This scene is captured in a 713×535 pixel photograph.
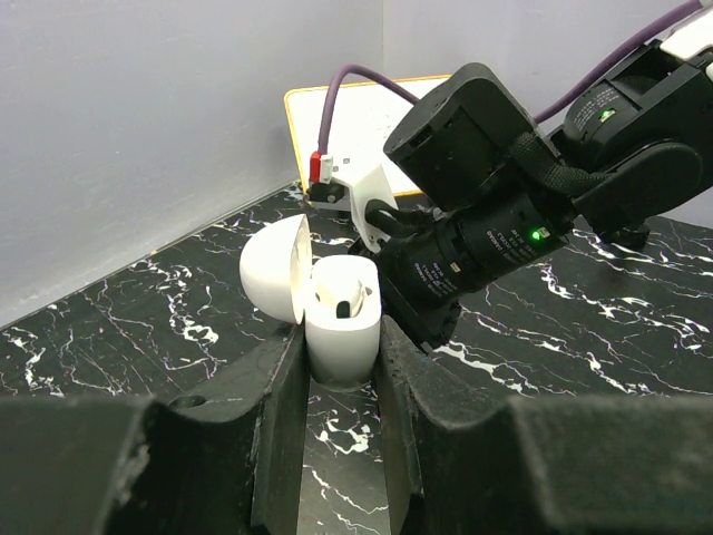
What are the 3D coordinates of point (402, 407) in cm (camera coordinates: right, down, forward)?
(0.9, 2.4, 7.5)

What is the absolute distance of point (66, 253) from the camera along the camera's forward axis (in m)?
0.52

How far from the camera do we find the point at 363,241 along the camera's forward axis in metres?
0.31

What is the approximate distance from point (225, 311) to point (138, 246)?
197mm

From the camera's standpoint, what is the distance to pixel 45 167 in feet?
1.57

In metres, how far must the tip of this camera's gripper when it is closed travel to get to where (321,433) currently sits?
0.23

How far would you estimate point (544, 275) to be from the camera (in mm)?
500

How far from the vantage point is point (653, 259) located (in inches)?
20.40

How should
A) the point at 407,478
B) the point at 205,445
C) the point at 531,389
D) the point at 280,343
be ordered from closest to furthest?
the point at 205,445 < the point at 407,478 < the point at 280,343 < the point at 531,389

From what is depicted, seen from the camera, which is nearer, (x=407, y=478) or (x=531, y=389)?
(x=407, y=478)

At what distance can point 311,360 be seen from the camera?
0.396 ft

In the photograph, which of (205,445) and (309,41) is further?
(309,41)

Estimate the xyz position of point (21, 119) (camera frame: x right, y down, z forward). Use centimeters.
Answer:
(-34.1, -15.7, 44.9)

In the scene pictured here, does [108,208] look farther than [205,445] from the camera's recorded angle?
Yes

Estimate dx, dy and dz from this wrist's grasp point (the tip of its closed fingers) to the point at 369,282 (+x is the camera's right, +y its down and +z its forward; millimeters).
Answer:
(8, -15, -21)

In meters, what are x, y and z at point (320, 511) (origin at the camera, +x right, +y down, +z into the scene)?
(-0.020, 0.166, 0.299)

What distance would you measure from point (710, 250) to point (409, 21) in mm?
586

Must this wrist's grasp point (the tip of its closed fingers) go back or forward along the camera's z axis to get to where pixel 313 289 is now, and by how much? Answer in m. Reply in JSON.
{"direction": "back", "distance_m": 0.026}

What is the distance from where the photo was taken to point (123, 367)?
0.41 metres

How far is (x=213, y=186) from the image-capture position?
2.148 feet

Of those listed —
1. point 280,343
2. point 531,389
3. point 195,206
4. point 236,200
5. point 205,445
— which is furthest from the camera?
point 236,200

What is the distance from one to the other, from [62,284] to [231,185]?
0.885ft

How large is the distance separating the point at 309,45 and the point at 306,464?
63.2 centimetres

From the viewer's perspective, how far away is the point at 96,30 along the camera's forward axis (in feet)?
1.55

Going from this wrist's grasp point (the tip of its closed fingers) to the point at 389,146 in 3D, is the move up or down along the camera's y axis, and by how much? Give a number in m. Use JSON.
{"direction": "up", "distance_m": 0.091}

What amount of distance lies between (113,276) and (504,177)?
48.2cm

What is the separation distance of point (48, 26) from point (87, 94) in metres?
0.07
